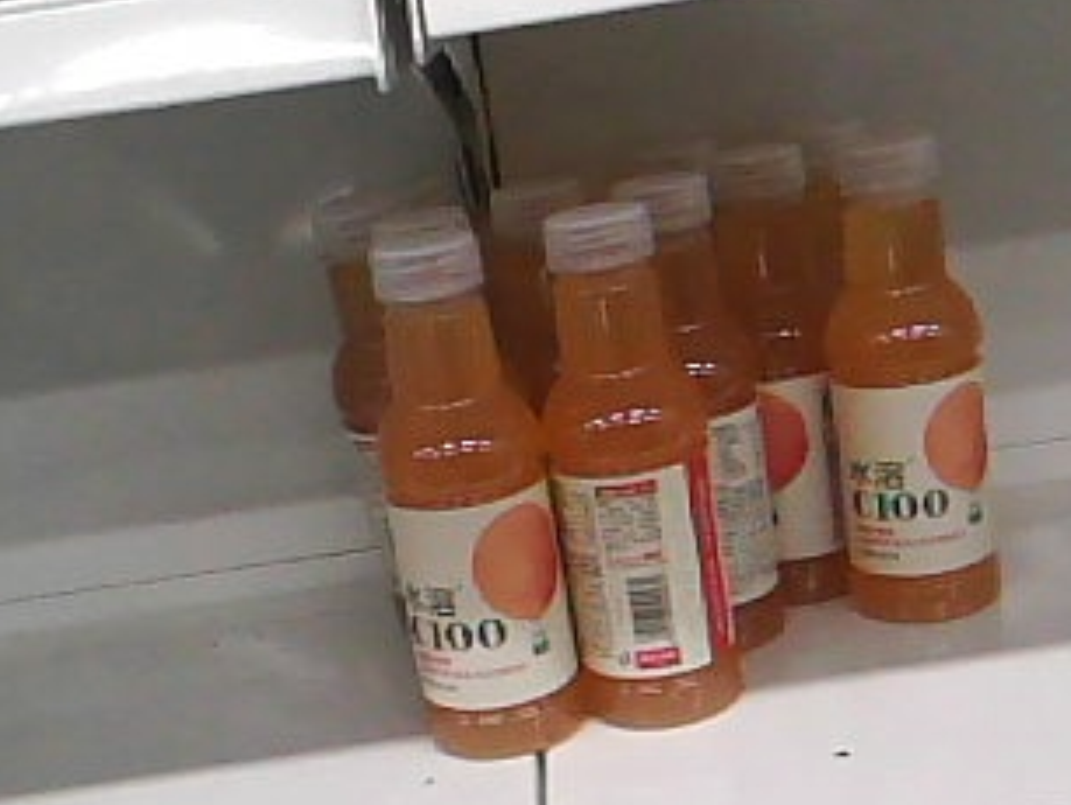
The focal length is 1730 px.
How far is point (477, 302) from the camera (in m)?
0.624
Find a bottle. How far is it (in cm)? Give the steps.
Pixel: (904, 320)
Edges: (886, 139), (927, 620)
Span in the image = √((927 - 886)² + (620 - 139)²) = 483 px
Real span ≈ 19.7 cm
Distance from the camera = focal length · real span / span in the image = 1730 · 19.7 / 483 = 70.6 cm
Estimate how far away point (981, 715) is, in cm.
64.8
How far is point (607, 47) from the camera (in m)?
0.806
